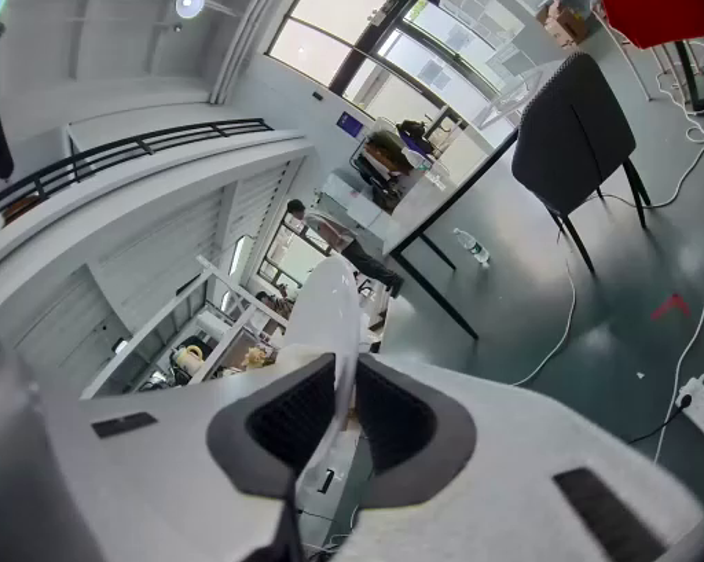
Looking at this photo, what's the depth of pixel (387, 77)? Give it in meters.
2.73
depth of pixel (244, 209)
Give it in meters.
3.67
Identify whichever of pixel (297, 243) and pixel (523, 315) lies farther from the camera.
pixel (297, 243)
